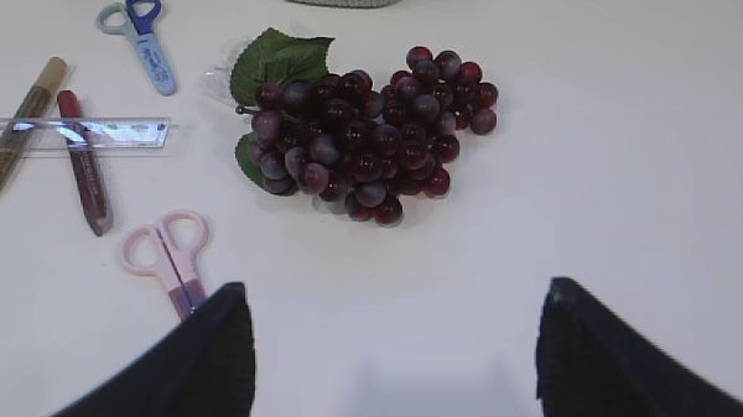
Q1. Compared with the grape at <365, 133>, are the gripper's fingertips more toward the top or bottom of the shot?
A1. The gripper's fingertips are closer to the bottom edge than the grape at <365, 133>.

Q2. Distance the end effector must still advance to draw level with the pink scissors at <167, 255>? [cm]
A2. The pink scissors at <167, 255> is 22.0 cm ahead.

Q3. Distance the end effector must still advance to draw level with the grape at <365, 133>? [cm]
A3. The grape at <365, 133> is 22.8 cm ahead.

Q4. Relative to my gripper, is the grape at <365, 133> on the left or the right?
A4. That's left.

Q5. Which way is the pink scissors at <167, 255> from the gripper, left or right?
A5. Left.

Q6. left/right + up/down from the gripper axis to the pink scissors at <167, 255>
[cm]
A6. Go 13.3 cm to the left and 12.8 cm down.

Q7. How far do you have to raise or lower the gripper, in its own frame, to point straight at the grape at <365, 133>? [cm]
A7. The TCP, moving up or down in the tool frame to center on the grape at <365, 133>, needs to go 5.3 cm down.

